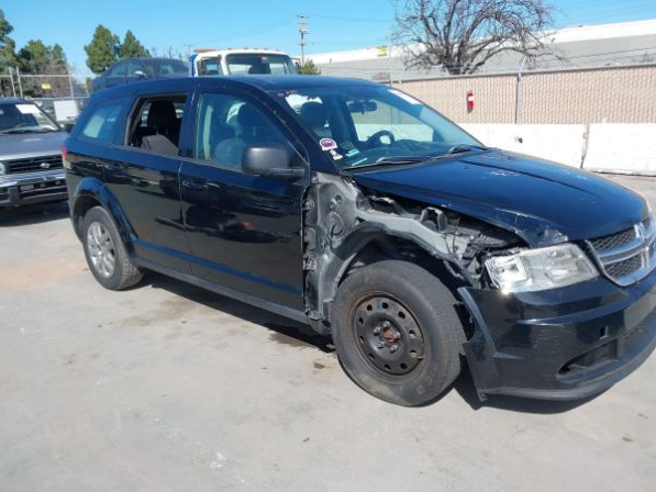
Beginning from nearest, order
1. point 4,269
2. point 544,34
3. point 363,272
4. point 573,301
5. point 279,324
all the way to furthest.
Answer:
point 573,301, point 363,272, point 279,324, point 4,269, point 544,34

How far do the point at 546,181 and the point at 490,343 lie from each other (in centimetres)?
109

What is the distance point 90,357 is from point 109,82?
48.0 ft

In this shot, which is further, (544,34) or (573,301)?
(544,34)

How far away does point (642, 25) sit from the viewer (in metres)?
47.9

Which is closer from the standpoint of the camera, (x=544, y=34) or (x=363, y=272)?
(x=363, y=272)

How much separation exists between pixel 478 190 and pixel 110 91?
385cm

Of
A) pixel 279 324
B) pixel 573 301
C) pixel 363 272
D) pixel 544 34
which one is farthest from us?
pixel 544 34

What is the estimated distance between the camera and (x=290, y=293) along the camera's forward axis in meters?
3.81

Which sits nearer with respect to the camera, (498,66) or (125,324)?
(125,324)

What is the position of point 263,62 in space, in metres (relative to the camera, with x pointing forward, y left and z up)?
(12.36, 1.38, 3.91)

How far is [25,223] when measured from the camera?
29.9ft

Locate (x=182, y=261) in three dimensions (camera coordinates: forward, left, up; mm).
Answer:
(4605, 1149, -126)

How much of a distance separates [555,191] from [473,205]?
56 cm

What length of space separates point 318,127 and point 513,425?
2140 mm

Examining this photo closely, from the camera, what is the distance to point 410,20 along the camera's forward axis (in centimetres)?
2642

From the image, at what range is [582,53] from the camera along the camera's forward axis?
155 feet

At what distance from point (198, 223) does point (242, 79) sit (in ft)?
3.56

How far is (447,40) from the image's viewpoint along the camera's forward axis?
1029 inches

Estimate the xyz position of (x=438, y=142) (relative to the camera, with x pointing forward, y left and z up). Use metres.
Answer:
(4.20, -0.80, 0.75)

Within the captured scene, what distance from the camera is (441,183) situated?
3.21 meters

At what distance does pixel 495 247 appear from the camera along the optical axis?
2889 millimetres

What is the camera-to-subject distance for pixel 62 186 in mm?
8788
